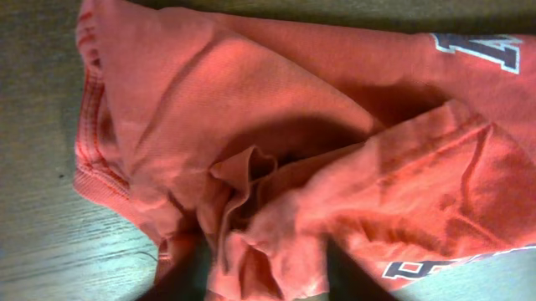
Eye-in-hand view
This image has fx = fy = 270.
Q: Is the gap between the fingertips and the wrinkled orange cloth @ (278, 133) smaller than 0.03 m?
(A) Yes (B) No
A: B
